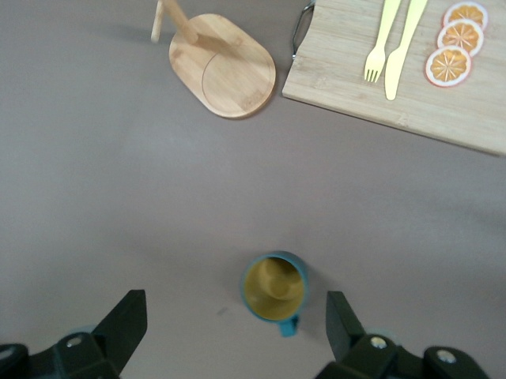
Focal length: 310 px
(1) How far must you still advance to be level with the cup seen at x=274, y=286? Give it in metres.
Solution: I'd say 0.276 m.
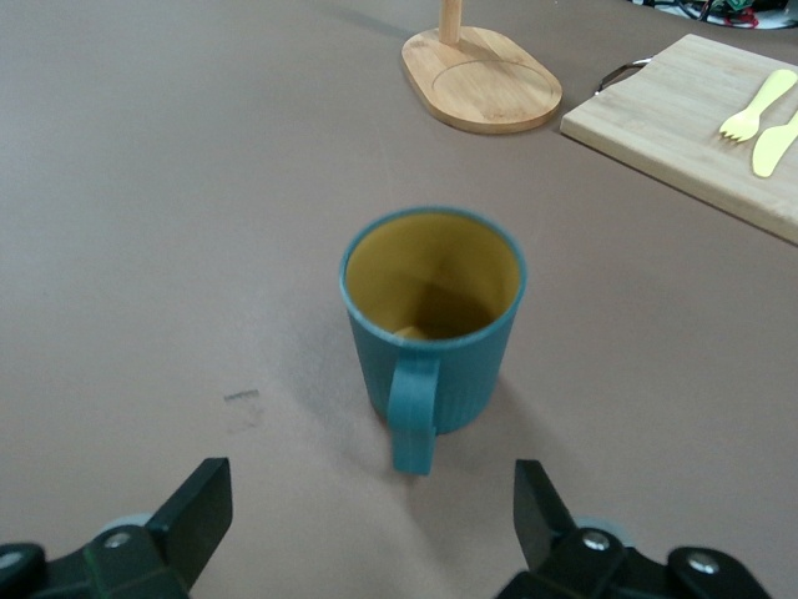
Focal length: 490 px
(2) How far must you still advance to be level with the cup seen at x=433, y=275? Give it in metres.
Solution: I'd say 0.108 m.
